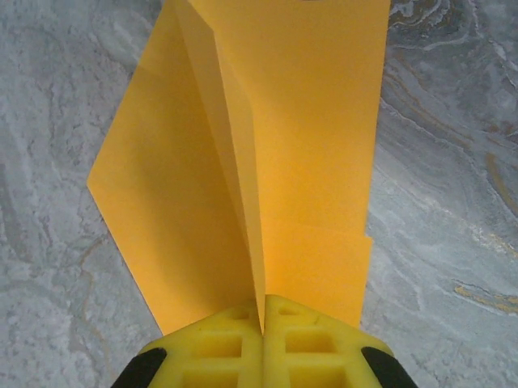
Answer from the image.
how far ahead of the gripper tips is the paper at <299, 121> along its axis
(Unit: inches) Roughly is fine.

Still 2 inches.

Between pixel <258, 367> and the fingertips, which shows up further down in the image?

Pixel <258, 367> is further down in the image.

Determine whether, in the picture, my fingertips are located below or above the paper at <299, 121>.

The fingertips appear below the paper at <299, 121> in the picture.

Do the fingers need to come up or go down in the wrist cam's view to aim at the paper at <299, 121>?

Up, in the image.

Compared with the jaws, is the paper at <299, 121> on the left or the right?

Right, as far as I can tell.

